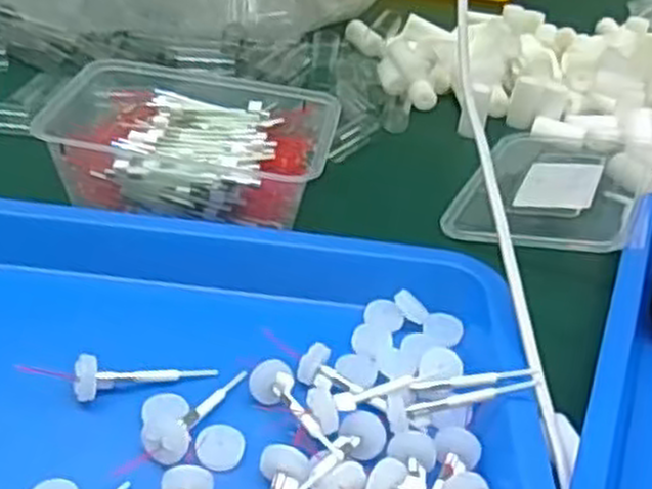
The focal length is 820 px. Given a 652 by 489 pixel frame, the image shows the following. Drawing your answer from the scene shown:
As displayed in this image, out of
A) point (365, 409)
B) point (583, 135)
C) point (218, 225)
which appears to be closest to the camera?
point (365, 409)

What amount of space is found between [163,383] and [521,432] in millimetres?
167

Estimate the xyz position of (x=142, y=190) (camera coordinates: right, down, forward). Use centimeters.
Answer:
(-10.7, -3.1, 47.8)

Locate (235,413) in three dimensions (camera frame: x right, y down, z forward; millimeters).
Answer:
(-41, 77, 374)

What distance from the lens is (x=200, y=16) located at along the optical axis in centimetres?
68.7

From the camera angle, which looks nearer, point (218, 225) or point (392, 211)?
point (218, 225)

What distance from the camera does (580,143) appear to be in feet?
2.090

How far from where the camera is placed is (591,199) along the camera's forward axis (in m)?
0.533

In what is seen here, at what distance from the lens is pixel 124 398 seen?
38.6 centimetres

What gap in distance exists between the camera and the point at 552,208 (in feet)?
1.745

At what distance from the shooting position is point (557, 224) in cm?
50.9

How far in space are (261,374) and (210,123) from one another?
0.206 metres

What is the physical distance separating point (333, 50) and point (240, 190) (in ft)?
0.790

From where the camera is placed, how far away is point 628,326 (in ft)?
1.388

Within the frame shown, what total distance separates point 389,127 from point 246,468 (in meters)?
0.345

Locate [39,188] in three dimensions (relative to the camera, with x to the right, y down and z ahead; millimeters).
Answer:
(-212, -41, 605)

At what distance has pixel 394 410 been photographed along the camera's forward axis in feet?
1.216

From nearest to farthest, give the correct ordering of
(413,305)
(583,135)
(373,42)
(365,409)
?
(365,409), (413,305), (583,135), (373,42)

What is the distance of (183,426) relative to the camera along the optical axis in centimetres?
36.1

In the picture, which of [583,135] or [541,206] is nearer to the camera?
[541,206]

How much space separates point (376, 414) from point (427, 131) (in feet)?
1.042

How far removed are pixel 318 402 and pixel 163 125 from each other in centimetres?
23.3

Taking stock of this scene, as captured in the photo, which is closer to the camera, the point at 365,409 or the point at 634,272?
the point at 365,409
